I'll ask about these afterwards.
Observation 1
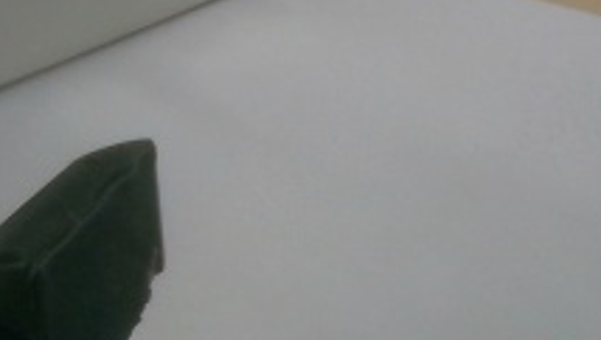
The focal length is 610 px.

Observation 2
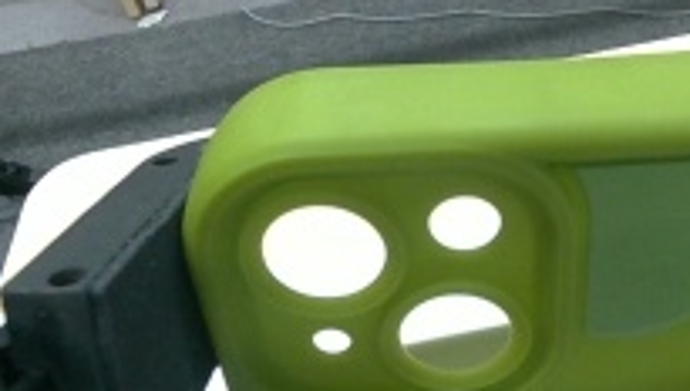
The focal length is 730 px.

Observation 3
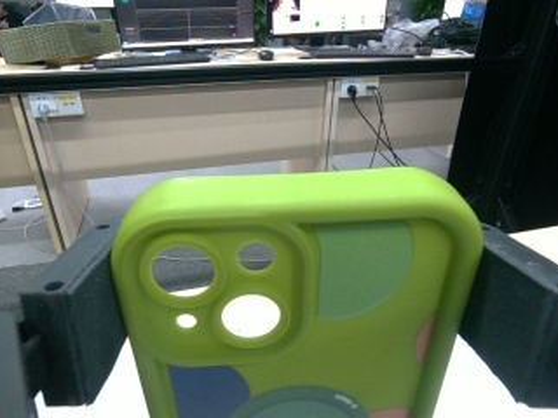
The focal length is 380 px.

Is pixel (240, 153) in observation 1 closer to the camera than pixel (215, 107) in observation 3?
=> yes
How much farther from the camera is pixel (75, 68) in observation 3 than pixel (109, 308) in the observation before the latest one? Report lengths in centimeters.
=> 127.5 cm
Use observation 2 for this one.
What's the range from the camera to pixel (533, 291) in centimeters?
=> approx. 7.6 cm
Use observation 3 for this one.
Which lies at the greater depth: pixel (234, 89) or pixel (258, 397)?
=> pixel (234, 89)
